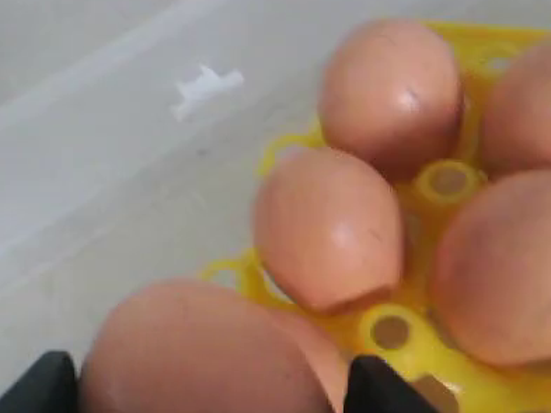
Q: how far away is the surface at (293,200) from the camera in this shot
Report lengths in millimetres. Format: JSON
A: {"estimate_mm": 175}
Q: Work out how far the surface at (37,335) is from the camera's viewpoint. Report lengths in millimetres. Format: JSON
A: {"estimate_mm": 246}
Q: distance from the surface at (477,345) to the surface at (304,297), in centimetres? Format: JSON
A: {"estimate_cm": 4.3}
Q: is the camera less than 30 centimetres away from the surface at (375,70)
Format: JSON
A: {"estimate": true}
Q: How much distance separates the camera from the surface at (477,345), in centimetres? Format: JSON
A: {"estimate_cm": 16.4}
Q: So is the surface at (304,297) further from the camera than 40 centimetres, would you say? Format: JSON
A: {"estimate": false}
